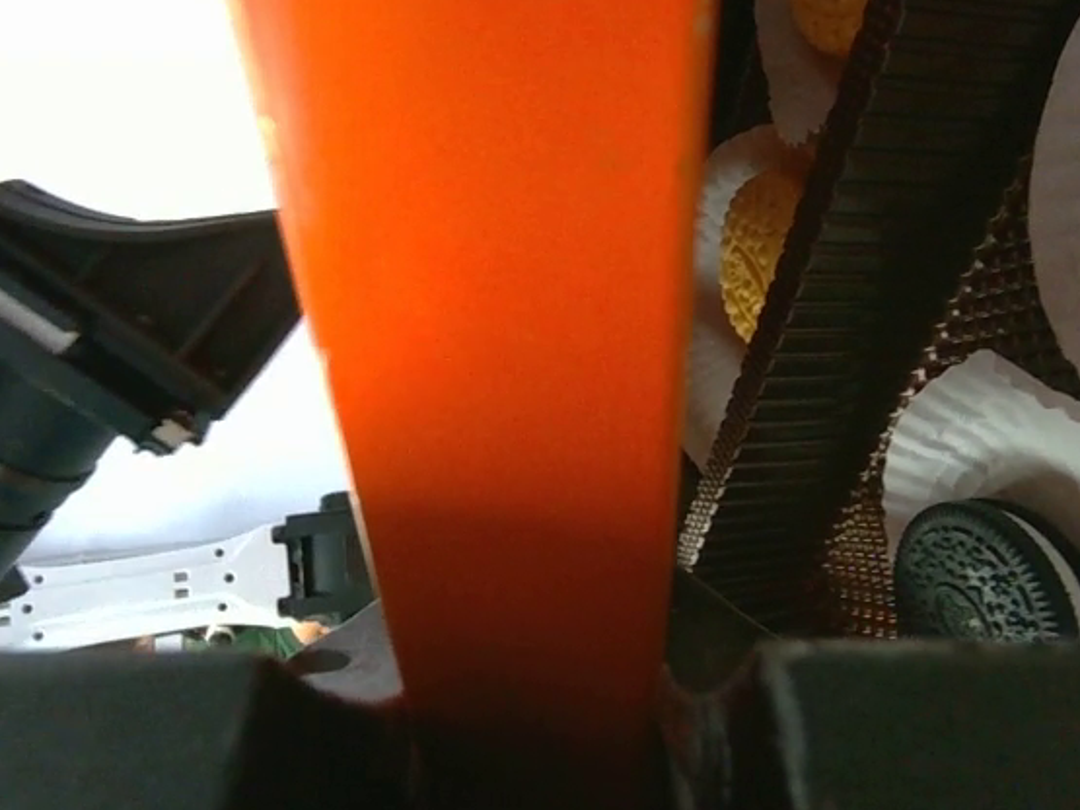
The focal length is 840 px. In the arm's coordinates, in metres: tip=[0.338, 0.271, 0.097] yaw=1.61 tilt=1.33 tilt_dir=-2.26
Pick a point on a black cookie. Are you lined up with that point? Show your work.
Black cookie: at (995, 573)
Going straight down, the gripper lands at: (972, 448)
Error right in the image ≈ 0.011 m
Error up in the image ≈ -0.022 m
Image right, in the arm's axes = (cos(yaw), sin(yaw)) = (cos(1.61), sin(1.61)) = (-0.039, 0.999)
Image up, in the arm's axes = (-sin(yaw), cos(yaw)) = (-0.999, -0.039)
Move = error right × image right + error up × image up = 0.011 × (-0.039, 0.999) + (-0.022) × (-0.999, -0.039) = (0.022, 0.012) m
Goal = tip + move = (0.338, 0.271) + (0.022, 0.012) = (0.360, 0.283) m
Distance to move = √(0.022² + 0.012²) = 0.025 m
Lined up (within 0.02 m)? 0.025 ≥ 0.02, so no
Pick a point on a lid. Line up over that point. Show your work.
Lid: at (504, 300)
Going straight down, the gripper lands at: (972, 448)
Error right in the image ≈ 0.088 m (measured in the arm's xy plane; from this camera angle, the point appears left of the landing spot)
Error up in the image ≈ 0.040 m
Image right, in the arm's axes = (cos(yaw), sin(yaw)) = (cos(1.61), sin(1.61)) = (-0.039, 0.999)
Image up, in the arm's axes = (-sin(yaw), cos(yaw)) = (-0.999, -0.039)
Move = error right × image right + error up × image up = 0.088 × (-0.039, 0.999) + 0.040 × (-0.999, -0.039) = (-0.043, 0.086) m
Goal = tip + move = (0.338, 0.271) + (-0.043, 0.086) = (0.295, 0.357) m
Distance to move = √((-0.043)² + 0.086²) = 0.096 m
Lined up before moving (within 0.02 m)? 0.096 ≥ 0.02, so no
